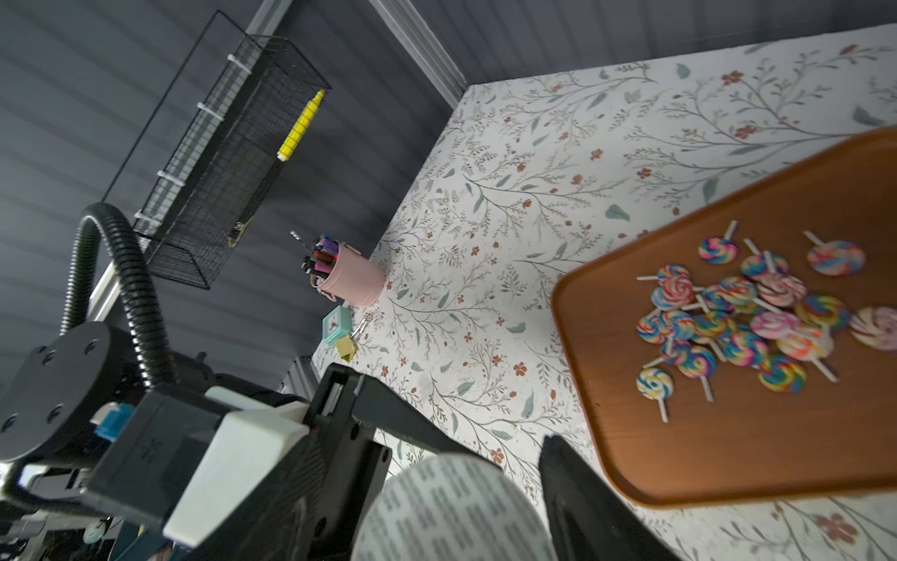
Does the brown tray at (761, 445) appear on the left or right relative to the tool tip?
right
Determine the axial distance between the fingertips and the brown tray at (761, 445). Use cm. A rough figure will do.
9
